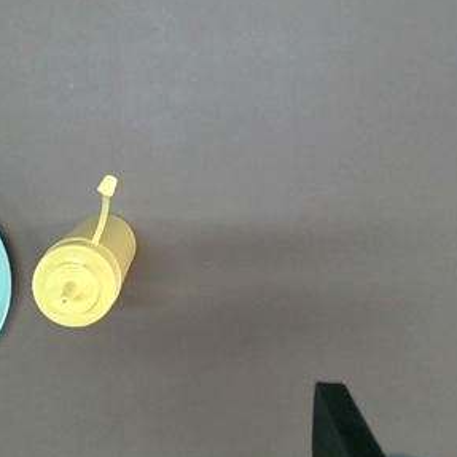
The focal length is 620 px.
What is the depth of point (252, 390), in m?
0.617
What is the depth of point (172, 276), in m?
0.610
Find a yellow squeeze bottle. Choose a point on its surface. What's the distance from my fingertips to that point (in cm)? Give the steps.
Where the fingertips would meet: at (138, 397), depth ≈ 16.4 cm
Yellow squeeze bottle: at (82, 273), depth ≈ 43.8 cm
Ahead = object depth - fingertip depth = 43.8 - 16.4 = 27.4 cm
Right of the fingertips ≈ -5.8 cm
Down from the fingertips ≈ 1.1 cm
Distance = sqrt(ahead^2 + right^2 + down^2) = sqrt(27.4^2 + (-5.8)^2 + 1.1^2) = 28.0 cm
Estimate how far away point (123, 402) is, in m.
0.621
